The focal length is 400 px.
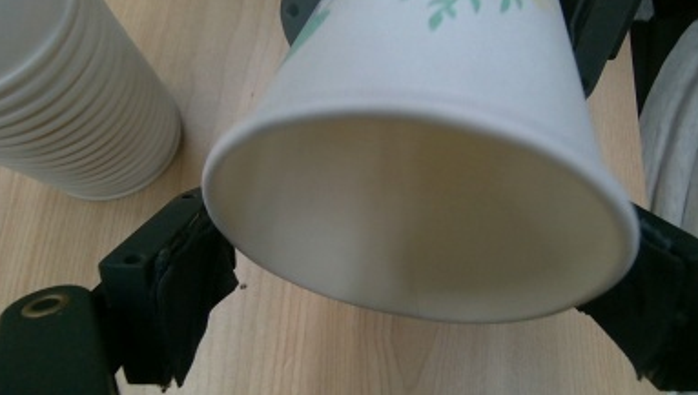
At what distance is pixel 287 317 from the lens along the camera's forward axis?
0.613 feet

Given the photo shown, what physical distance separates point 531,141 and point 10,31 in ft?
0.42

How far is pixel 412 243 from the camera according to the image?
0.09 meters

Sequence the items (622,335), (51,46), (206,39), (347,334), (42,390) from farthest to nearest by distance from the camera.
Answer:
(206,39) → (347,334) → (51,46) → (622,335) → (42,390)

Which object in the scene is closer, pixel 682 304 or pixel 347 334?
pixel 682 304

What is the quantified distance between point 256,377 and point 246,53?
6.64 inches

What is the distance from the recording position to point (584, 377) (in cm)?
18.8

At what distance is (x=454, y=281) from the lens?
0.09 metres

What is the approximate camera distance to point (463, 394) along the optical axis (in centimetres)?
18.3

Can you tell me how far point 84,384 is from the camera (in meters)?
0.05

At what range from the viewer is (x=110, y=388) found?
5.1 centimetres

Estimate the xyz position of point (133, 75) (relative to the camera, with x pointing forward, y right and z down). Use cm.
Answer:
(15.4, -8.4, -4.8)

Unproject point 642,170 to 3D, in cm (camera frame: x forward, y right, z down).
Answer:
(21.8, 16.4, -1.5)

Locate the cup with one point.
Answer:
(421, 162)

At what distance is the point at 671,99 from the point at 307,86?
0.27 metres

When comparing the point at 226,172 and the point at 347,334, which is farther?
the point at 347,334

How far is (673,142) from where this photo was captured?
222 mm

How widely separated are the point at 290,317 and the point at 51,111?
12.4 cm
